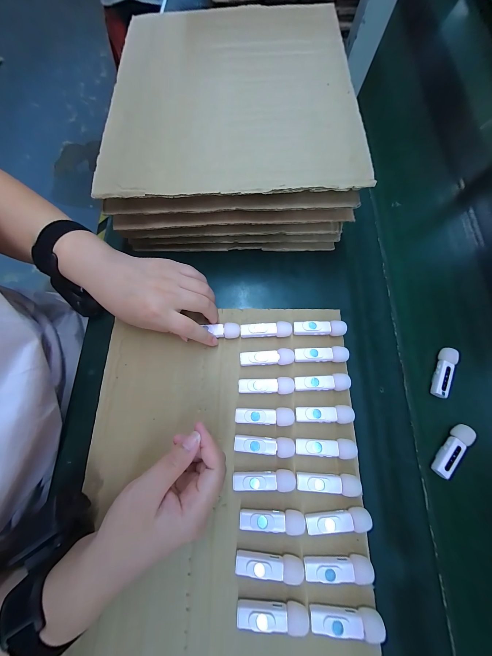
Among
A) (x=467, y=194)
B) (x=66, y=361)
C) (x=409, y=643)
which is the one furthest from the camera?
(x=467, y=194)

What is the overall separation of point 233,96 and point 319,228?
19.5 cm

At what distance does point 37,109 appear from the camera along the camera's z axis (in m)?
1.45

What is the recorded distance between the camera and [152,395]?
0.28 metres

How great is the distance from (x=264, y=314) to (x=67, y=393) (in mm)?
278

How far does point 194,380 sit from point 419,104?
2.206ft

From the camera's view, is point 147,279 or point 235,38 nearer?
point 147,279

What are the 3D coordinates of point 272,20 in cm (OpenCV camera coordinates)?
(3.8, -44.5, 33.1)

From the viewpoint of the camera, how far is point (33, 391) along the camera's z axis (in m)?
0.21

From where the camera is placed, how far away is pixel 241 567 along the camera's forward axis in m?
0.22

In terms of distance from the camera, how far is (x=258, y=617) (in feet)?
0.67

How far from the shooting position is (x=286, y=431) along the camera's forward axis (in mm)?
261

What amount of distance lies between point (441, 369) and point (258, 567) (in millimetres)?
302

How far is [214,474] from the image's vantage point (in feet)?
0.62

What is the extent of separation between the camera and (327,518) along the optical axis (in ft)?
0.74

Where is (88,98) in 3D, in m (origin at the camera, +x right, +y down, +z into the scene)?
(-1.008, -1.473, 1.467)

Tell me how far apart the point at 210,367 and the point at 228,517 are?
15.9 cm

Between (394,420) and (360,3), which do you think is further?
(360,3)

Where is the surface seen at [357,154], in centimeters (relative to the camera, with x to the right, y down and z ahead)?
(12.2, -18.9, 25.0)

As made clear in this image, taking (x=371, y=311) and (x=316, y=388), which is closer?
(x=316, y=388)

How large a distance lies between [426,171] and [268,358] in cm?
43.8

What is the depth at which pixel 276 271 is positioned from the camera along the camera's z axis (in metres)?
0.33

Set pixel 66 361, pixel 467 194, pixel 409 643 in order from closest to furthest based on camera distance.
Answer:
1. pixel 409 643
2. pixel 66 361
3. pixel 467 194
